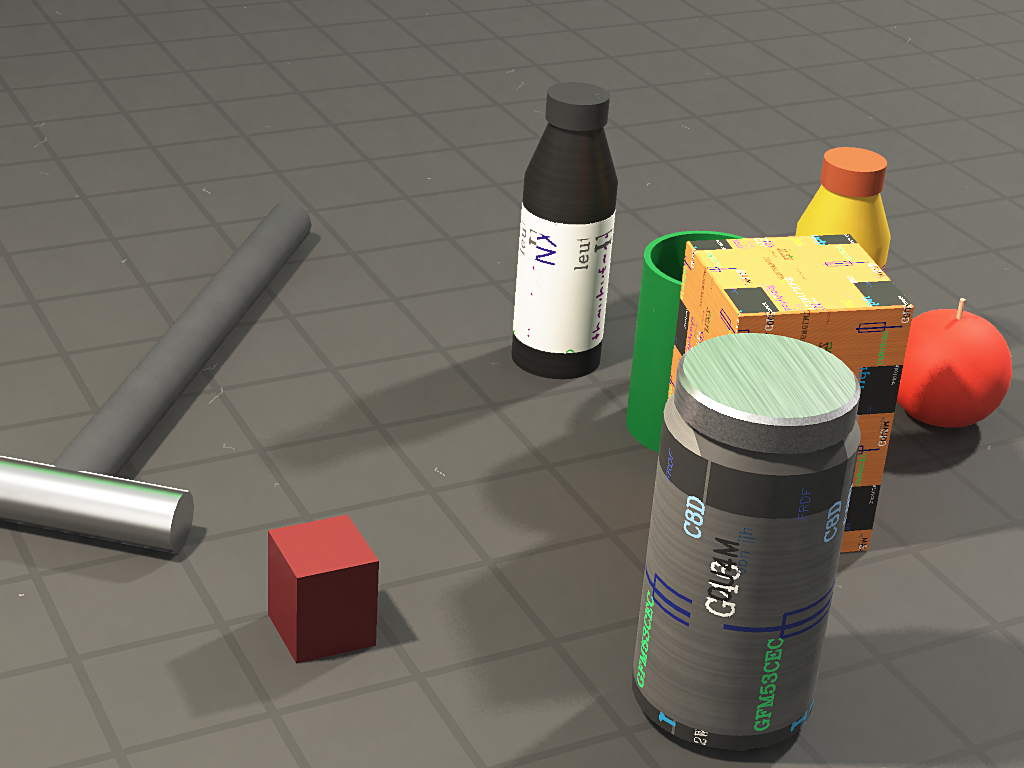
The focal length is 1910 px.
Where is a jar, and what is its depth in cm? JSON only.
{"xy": [745, 539], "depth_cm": 66.4}
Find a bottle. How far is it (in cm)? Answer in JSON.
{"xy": [566, 238], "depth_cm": 92.0}
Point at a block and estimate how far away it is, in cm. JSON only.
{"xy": [322, 588], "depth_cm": 73.5}
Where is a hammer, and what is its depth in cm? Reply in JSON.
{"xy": [139, 408], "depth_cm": 86.4}
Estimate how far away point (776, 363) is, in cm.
67.8
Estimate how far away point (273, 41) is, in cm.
136.0
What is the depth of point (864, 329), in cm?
78.2
